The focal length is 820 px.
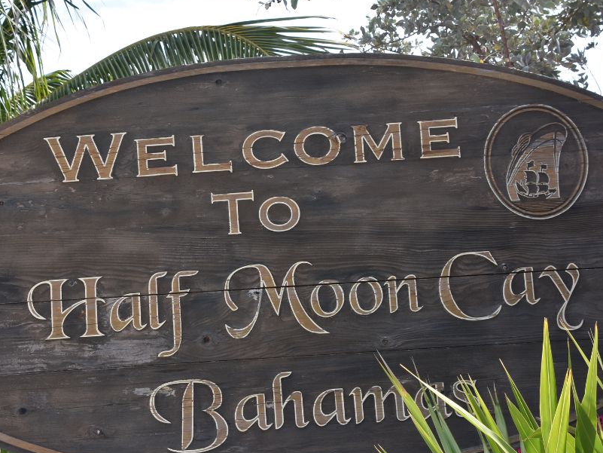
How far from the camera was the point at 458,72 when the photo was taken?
8.27ft

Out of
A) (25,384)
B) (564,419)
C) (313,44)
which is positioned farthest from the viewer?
(313,44)

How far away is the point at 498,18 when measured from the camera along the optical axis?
13.8 feet

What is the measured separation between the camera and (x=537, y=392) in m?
2.46

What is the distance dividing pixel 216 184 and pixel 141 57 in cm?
325

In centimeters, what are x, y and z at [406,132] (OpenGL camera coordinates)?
(32, 28, -250)

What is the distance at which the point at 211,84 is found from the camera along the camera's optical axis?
251 centimetres

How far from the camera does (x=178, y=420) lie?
2397 millimetres

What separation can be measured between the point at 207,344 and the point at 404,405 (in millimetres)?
600

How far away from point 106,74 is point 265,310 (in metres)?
3.46

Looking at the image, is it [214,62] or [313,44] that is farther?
[313,44]

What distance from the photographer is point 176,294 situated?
2426mm

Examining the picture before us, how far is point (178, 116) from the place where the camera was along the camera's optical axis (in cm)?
248

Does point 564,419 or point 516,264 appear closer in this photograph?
point 564,419

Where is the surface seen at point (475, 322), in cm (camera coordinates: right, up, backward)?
(51, -28, -246)

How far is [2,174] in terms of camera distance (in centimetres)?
245

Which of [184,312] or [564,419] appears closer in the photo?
[564,419]

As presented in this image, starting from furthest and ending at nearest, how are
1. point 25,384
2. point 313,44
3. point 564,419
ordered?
1. point 313,44
2. point 25,384
3. point 564,419

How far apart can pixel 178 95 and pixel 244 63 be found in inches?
8.7

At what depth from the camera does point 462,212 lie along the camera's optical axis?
248 centimetres

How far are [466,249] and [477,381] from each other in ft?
1.26

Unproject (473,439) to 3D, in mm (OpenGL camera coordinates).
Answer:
(499, -617, -2407)

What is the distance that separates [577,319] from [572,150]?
0.50 m
